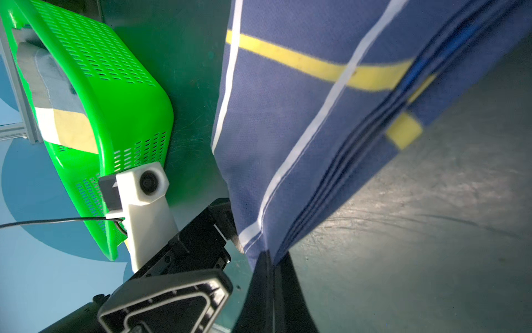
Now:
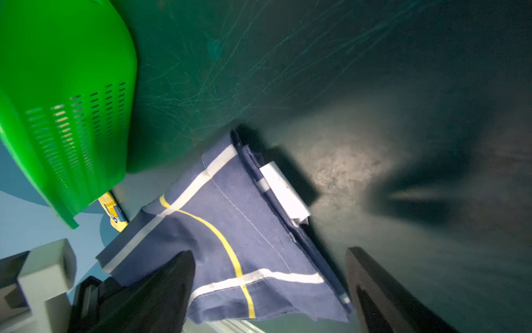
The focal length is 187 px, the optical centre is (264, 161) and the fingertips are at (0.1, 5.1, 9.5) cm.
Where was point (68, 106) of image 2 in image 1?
[132, 149]
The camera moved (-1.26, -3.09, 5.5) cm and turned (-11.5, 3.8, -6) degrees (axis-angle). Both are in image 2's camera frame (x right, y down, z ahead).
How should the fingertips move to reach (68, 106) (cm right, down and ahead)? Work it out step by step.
Same point in image 1: (132, 149)
Lens distortion: small
Without the rotation = (132, 149) rotated by (11.5, -3.8, 6) degrees = (110, 93)
Shift in x = 110 - 68 = 42 px
Pixels from centre = 110 - 264 = -154 px
Depth = (focal length * move right - pixels from centre * move ahead) / shift = (187 * (-1.26) - (-154) * 5.5) / 42 = (-235.62 - (-847)) / 42 = 611.38 / 42 = 14.6 cm
Right of the camera: about -15.4 cm
Down from the camera: about -3.9 cm
From the fingertips = (right, down, depth) - fingertips = (-15.4, -3.9, 14.6) - (0.1, 5.1, 9.5) = (-15.5, -9.0, 5.1) cm
Between the fingers? no
